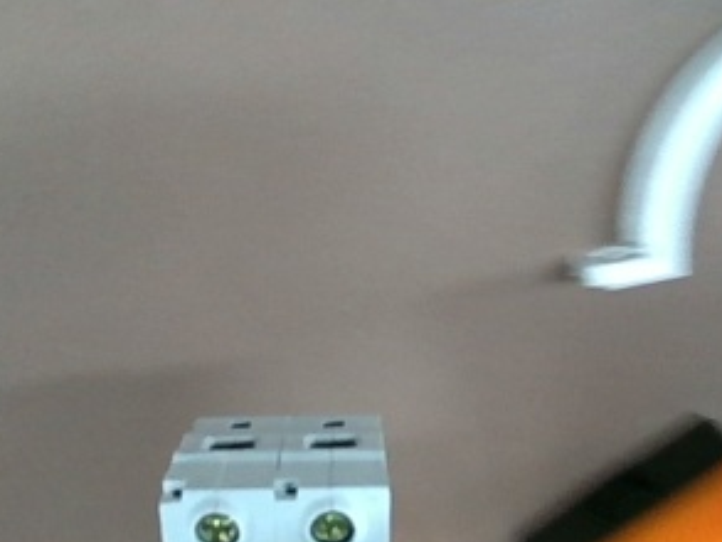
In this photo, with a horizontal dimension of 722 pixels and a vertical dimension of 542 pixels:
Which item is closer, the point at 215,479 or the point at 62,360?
the point at 215,479

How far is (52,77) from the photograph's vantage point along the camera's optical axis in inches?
9.72

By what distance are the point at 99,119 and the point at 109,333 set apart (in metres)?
0.058

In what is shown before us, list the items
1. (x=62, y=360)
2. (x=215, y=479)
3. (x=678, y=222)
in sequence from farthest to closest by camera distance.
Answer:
(x=62, y=360) → (x=678, y=222) → (x=215, y=479)

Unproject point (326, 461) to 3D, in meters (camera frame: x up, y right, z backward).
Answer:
(-0.032, -0.006, -0.155)

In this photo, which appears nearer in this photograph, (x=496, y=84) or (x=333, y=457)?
(x=333, y=457)

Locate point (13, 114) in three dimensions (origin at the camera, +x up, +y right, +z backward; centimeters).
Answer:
(4.0, -8.9, -24.9)

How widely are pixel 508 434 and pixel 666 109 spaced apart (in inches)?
3.89

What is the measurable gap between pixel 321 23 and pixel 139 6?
1.78 inches

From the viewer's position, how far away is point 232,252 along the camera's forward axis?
26.0 centimetres

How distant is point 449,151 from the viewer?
0.256 meters

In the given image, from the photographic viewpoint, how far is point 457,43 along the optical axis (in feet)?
0.820

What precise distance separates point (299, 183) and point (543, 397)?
9.3cm

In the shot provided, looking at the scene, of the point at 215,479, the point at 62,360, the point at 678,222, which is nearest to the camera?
the point at 215,479

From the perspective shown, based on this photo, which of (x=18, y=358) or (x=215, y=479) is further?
(x=18, y=358)

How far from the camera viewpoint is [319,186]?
257mm

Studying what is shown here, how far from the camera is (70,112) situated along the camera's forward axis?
9.81 inches

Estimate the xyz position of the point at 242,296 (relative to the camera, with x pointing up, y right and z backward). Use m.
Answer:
(-0.007, -0.033, -0.263)

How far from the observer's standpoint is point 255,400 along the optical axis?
271 mm

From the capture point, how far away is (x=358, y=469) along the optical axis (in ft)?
0.500

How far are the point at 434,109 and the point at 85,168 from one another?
92mm

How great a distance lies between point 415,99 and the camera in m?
0.253

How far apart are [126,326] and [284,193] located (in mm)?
57
